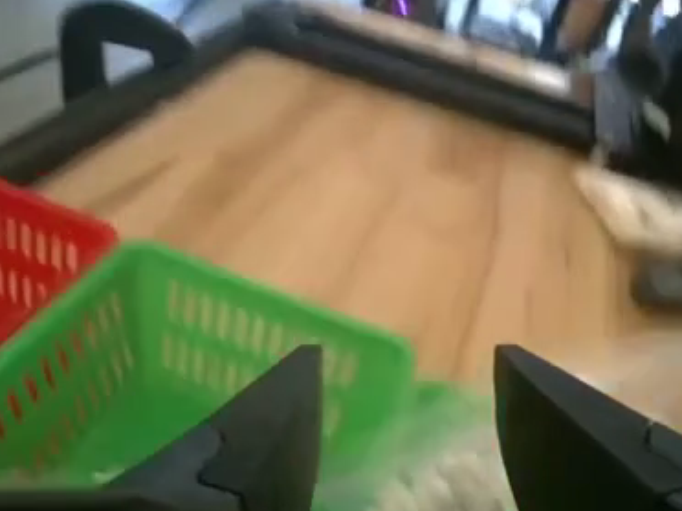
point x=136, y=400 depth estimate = 23.3cm
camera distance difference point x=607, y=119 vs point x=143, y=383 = 24.6cm
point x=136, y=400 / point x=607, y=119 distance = 42.6cm
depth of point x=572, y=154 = 47.7cm
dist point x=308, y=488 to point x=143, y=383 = 16.7cm
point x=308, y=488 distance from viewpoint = 8.8cm
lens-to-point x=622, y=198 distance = 38.7cm
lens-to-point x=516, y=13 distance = 271.4cm
